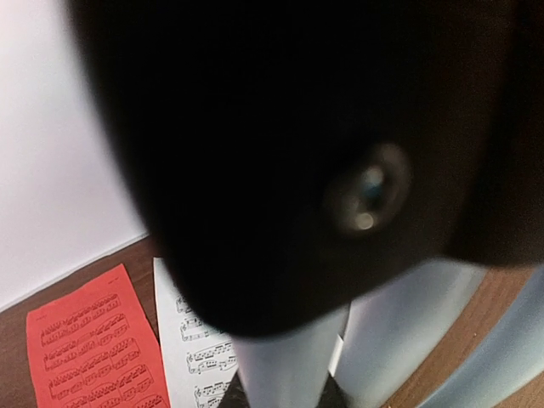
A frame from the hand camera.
[INFO] distance from the spot at (84, 386) to the spot at (116, 246) (cm): 26.9
[INFO] Euclidean distance the spot at (122, 341) to the spot at (82, 394) (cm): 9.6
[INFO] the spot at (140, 272) depth (from camera) (cm): 41.7
[INFO] 3D dist the spot at (52, 202) to the spot at (140, 272) (cm): 19.6
[INFO] the spot at (122, 341) depth (from camera) (cm): 31.7
[INFO] depth at the spot at (52, 202) (cm): 37.2
[INFO] the spot at (116, 246) observed depth (cm): 47.0
[INFO] the spot at (82, 394) or the spot at (59, 320) in front: spot at (82, 394)
